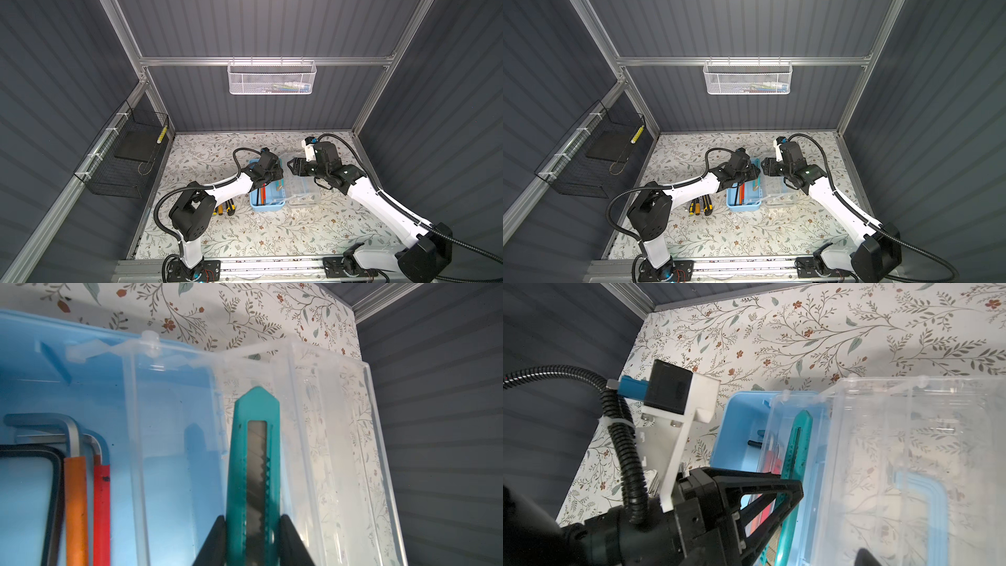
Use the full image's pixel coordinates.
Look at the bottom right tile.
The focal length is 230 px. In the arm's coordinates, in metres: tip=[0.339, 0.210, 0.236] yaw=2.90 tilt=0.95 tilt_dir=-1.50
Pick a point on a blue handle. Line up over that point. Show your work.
Blue handle: at (924, 532)
Going straight down, the gripper lands at: (848, 546)
Gap right in the picture ≈ 0.086 m
Gap up in the picture ≈ 0.013 m
Picture right, in the arm's axes = (cos(yaw), sin(yaw)) = (cos(2.90), sin(2.90)) = (-0.971, 0.239)
Picture up, in the arm's axes = (-sin(yaw), cos(yaw)) = (-0.239, -0.971)
Move = gap right * picture right + gap up * picture up = 0.086 * (-0.971, 0.239) + 0.013 * (-0.239, -0.971) = (-0.087, 0.008) m
Goal = tip + move = (0.339, 0.210) + (-0.087, 0.008) = (0.252, 0.218) m
Length of the move = sqrt((-0.087)^2 + 0.008^2) = 0.087 m
Lined up before moving (within 0.02 m)? 0.087 >= 0.02, so no
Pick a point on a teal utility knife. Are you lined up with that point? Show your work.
Teal utility knife: at (797, 444)
Going straight down, the gripper lands at: (848, 546)
Gap right in the picture ≈ -0.024 m
Gap up in the picture ≈ 0.090 m
Picture right, in the arm's axes = (cos(yaw), sin(yaw)) = (cos(2.90), sin(2.90)) = (-0.971, 0.239)
Picture up, in the arm's axes = (-sin(yaw), cos(yaw)) = (-0.239, -0.971)
Move = gap right * picture right + gap up * picture up = -0.024 * (-0.971, 0.239) + 0.090 * (-0.239, -0.971) = (0.002, -0.093) m
Goal = tip + move = (0.339, 0.210) + (0.002, -0.093) = (0.341, 0.117) m
Length of the move = sqrt(0.002^2 + (-0.093)^2) = 0.093 m
Lined up (within 0.02 m)? 0.093 >= 0.02, so no
